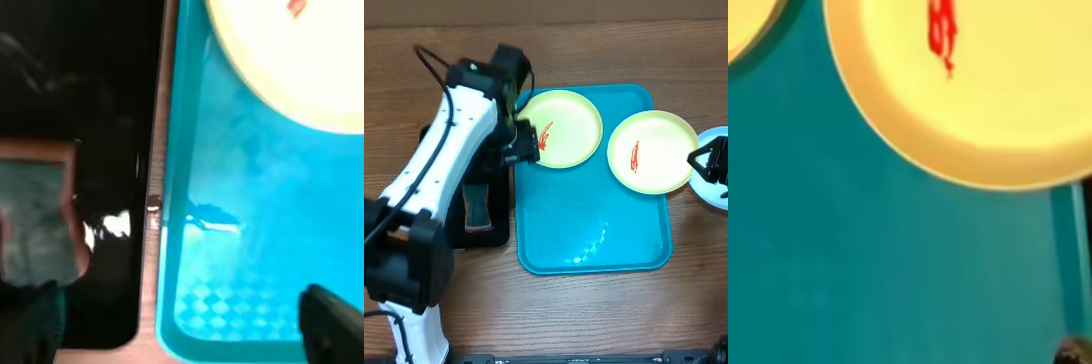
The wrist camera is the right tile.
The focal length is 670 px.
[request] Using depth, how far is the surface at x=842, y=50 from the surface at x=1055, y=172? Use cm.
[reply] approximately 12 centimetres
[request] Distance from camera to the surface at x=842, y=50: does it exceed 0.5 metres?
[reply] no
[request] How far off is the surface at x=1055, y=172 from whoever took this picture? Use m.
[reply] approximately 0.28 metres
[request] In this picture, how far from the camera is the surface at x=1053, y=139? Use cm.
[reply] approximately 29 centimetres
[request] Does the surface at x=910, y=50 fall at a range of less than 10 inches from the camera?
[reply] no
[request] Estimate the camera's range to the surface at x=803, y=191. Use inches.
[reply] approximately 14 inches
